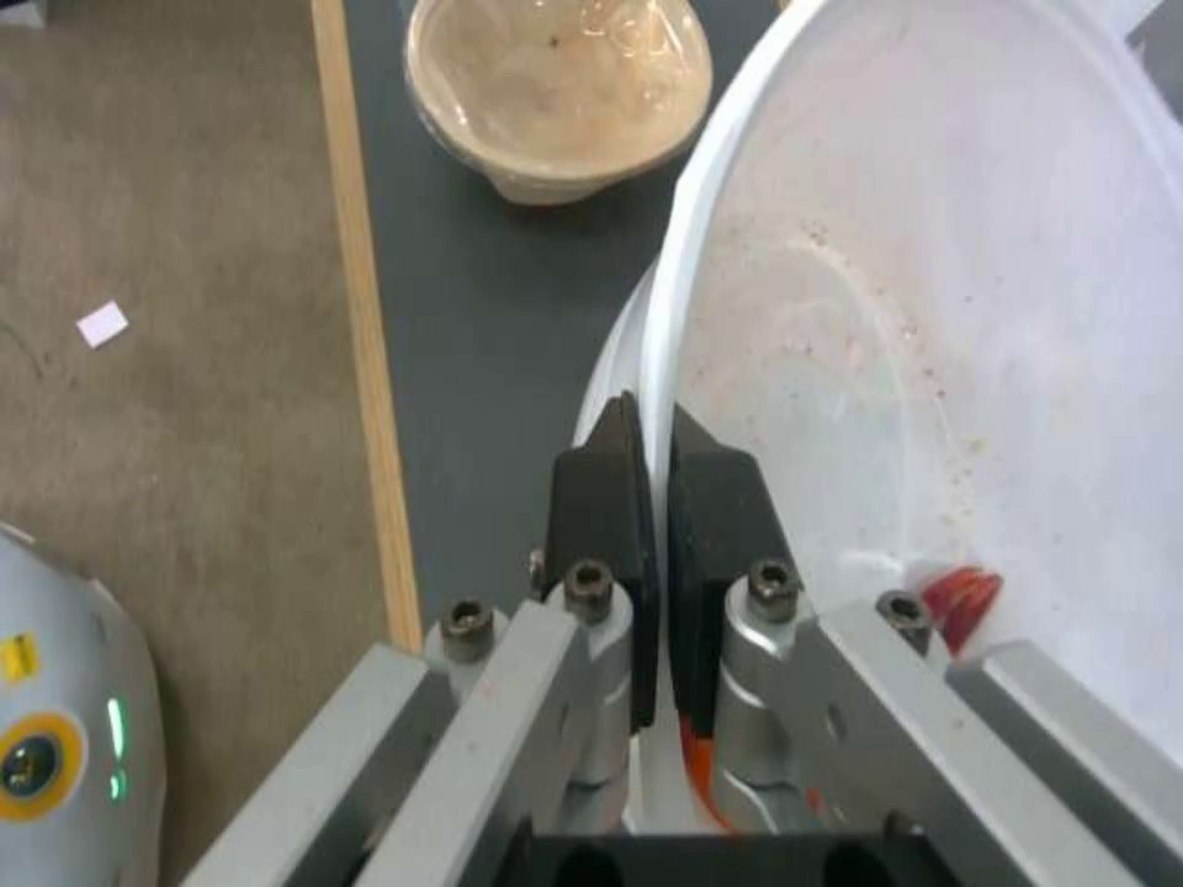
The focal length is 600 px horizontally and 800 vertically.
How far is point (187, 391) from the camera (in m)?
1.081
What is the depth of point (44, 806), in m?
0.654
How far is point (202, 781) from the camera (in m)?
0.948
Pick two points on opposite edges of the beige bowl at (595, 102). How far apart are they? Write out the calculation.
Real size ≈ 19.1 cm
Opposite edges: (417, 102), (707, 102)
Apparent size = 707 − 417 = 290 px
